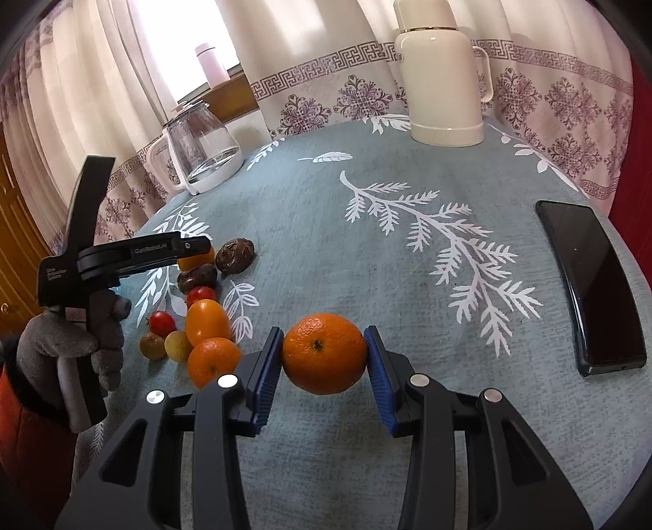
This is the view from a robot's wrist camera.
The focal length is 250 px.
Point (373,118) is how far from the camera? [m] About 0.448 meters from the camera.
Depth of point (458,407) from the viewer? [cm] Somewhere near 6.5 centimeters.
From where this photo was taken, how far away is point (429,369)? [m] Maybe 0.122 meters.
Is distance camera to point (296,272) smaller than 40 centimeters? Yes.
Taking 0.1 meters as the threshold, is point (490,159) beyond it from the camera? Yes.
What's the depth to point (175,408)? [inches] The depth is 2.5 inches.
